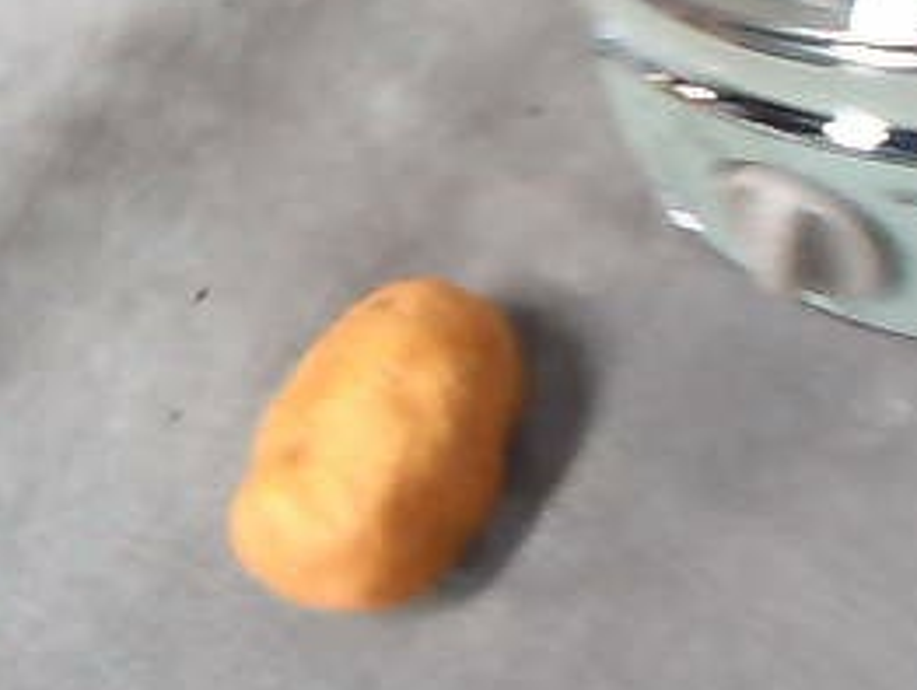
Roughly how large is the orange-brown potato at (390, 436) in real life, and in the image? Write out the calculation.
Actual span: about 8.9 cm
Edges: (307, 604), (463, 290)
Apparent span = sqrt((463 - 307)^2 + (604 - 290)^2) = 351 px
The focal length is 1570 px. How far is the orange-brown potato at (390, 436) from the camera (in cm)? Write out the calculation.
Distance from the camera = focal length * actual span / apparent span = 1570 * 8.9 / 351 = 39.8 cm
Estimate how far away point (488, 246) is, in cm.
46.4
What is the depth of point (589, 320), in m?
0.438
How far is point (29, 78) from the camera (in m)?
0.583
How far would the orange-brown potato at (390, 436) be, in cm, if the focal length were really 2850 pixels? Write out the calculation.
Distance from the camera = focal length * actual span / apparent span = 2850 * 8.9 / 351 = 72.3 cm
